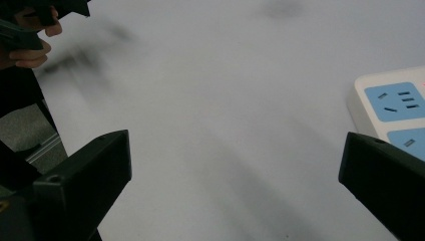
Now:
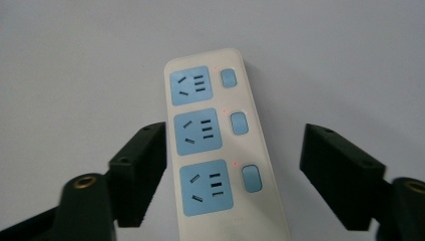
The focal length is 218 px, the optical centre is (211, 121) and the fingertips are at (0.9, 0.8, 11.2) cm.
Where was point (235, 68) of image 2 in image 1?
out of view
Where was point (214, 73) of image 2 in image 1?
[423, 90]
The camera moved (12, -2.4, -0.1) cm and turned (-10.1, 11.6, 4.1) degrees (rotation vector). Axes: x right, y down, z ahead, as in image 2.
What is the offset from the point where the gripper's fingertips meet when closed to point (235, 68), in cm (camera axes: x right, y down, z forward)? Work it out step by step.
In image 1: out of view, so can't triangulate
Estimated depth ~ 18.5 cm
Right of the camera = (x - centre x) * depth / focal length = (235 - 211) * 18.5 / 218 = 2.0 cm
Down from the camera = (y - centre y) * depth / focal length = (68 - 121) * 18.5 / 218 = -4.5 cm
From the fingertips = (right, down, depth) - fingertips = (2.0, -4.5, 18.5) - (0.9, 0.8, 11.2) = (1.1, -5.3, 7.3) cm
Would the fingertips close on that exact spot? no
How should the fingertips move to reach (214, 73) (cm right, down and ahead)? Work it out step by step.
In image 1: (423, 90)
Lens distortion: small
Without the rotation = (423, 90) rotated by (10.1, -11.6, -4.1) degrees = (354, 45)
Parallax in x = 354 - 214 = 140 px
Pixels from centre = 354 - 211 = 143 px
Depth = (focal length * move right - pixels from centre * move ahead) / parallax = (218 * 12 - 143 * (-0.1)) / 140 = (2616 - (-14.3)) / 140 = 2630.3 / 140 = 18.8 cm
Right of the camera = (x - centre x) * depth / focal length = (214 - 211) * 18.8 / 218 = 0.3 cm
Down from the camera = (y - centre y) * depth / focal length = (73 - 121) * 18.8 / 218 = -4.1 cm
From the fingertips = (right, down, depth) - fingertips = (0.3, -4.1, 18.8) - (0.9, 0.8, 11.2) = (-0.6, -4.9, 7.6) cm
Would the fingertips close on that exact spot? no
